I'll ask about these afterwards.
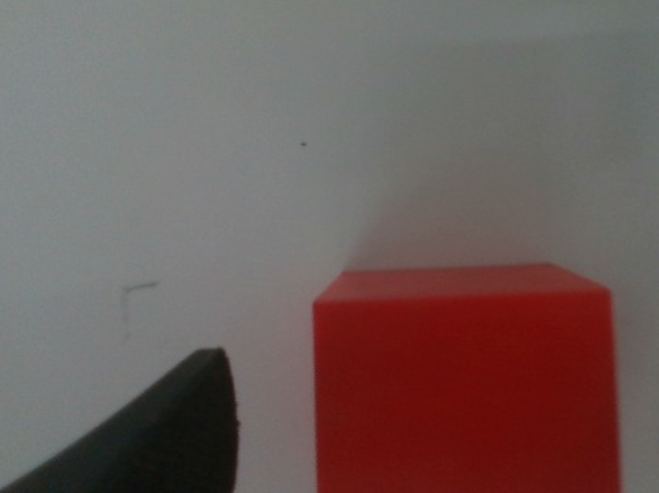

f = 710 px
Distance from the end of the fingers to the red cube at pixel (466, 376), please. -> 1.2 in
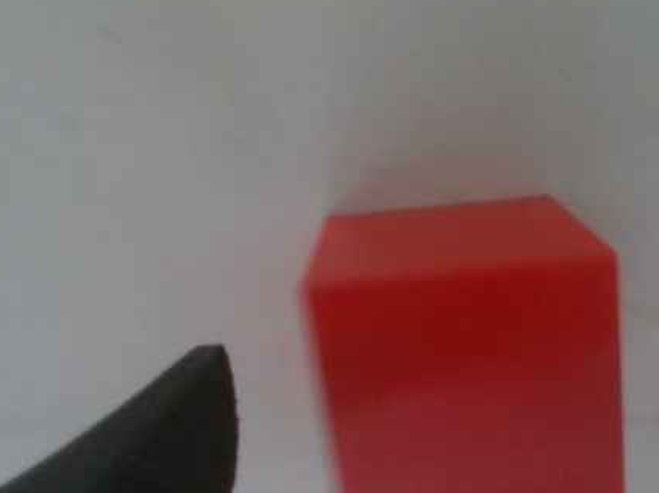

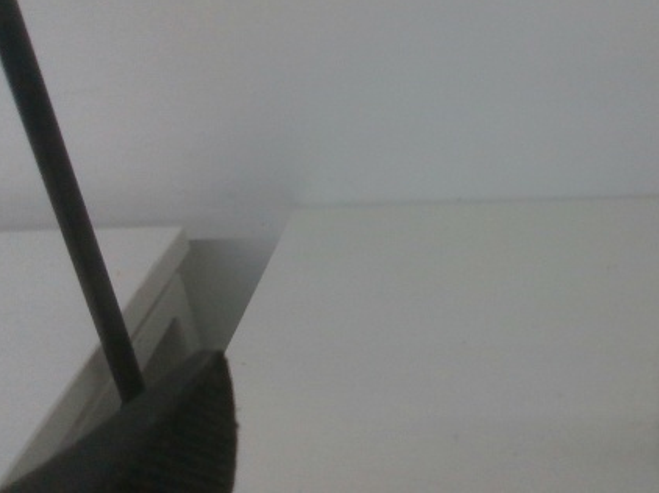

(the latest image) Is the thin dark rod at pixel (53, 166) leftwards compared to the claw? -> yes
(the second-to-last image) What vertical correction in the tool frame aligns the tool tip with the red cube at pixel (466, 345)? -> up 0.3 in
